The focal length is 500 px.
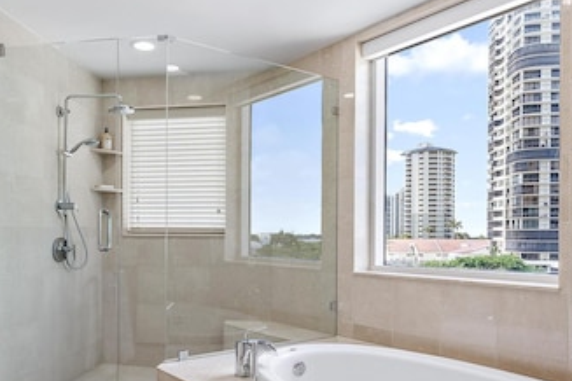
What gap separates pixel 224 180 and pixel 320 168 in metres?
0.62

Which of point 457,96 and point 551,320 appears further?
point 457,96

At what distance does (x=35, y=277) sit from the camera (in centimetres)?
261

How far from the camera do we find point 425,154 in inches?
114

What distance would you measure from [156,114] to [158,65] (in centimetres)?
26

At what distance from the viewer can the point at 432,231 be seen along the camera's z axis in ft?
9.21

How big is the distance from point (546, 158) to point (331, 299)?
1.35 m

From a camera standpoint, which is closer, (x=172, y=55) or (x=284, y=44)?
(x=172, y=55)

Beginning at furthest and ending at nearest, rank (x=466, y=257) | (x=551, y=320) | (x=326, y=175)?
(x=326, y=175) → (x=466, y=257) → (x=551, y=320)

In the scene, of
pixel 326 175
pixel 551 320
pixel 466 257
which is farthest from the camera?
pixel 326 175

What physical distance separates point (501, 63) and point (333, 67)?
0.98 m

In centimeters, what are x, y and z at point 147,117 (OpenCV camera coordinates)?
(-76, -39, 272)

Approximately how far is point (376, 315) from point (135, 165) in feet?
5.20

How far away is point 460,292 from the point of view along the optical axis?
2458 mm

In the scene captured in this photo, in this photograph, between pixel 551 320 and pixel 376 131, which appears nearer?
pixel 551 320

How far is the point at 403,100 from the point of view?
3.01 m

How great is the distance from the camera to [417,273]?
278 cm

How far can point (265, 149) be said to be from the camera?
9.74 ft

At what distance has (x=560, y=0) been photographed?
2.26 m

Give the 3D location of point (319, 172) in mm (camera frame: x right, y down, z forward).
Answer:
(189, -101, 3109)

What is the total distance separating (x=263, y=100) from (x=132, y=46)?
0.79m

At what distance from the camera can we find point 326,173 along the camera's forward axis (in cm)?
312

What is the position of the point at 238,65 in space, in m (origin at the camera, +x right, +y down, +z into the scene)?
(-0.28, -0.70, 2.92)
